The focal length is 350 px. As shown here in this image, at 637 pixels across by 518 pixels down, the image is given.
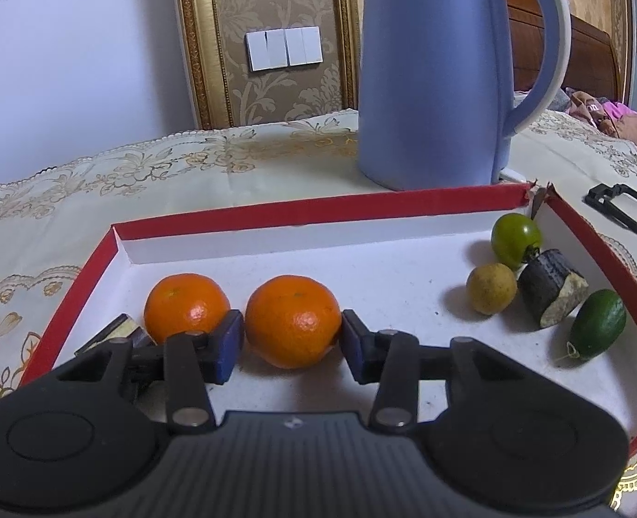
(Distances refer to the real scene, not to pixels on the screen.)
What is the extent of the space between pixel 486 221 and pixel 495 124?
0.093m

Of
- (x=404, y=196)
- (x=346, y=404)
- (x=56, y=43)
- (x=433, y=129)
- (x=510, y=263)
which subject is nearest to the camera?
(x=346, y=404)

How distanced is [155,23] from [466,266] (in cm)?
79.4

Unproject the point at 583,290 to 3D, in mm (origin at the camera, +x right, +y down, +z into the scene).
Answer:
(144, 20, 146)

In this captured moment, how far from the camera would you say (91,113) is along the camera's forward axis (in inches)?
24.71

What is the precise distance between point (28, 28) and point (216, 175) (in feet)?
2.269

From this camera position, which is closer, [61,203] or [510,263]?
[510,263]

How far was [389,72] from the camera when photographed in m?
0.246

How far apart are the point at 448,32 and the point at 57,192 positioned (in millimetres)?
470

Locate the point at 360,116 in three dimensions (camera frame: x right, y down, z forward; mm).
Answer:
(41, -134, 309)

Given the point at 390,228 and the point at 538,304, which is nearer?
the point at 538,304

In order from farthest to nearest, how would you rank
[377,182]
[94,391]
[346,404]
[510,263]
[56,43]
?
[56,43]
[377,182]
[510,263]
[346,404]
[94,391]

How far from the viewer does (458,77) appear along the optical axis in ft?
0.738

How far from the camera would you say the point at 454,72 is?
0.731 feet

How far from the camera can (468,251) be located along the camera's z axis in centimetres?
21.8

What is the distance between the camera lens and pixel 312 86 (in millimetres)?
745

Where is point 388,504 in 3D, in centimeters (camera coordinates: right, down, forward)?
(1.2, 3.9, 4.3)

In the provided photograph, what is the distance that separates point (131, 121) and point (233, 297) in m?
0.713

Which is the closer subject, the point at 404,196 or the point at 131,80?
the point at 404,196

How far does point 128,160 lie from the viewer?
40.7 cm

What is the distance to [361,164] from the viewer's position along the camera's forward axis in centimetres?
33.0

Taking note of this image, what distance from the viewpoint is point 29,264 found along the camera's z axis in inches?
9.15

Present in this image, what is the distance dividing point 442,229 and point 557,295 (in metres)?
0.101
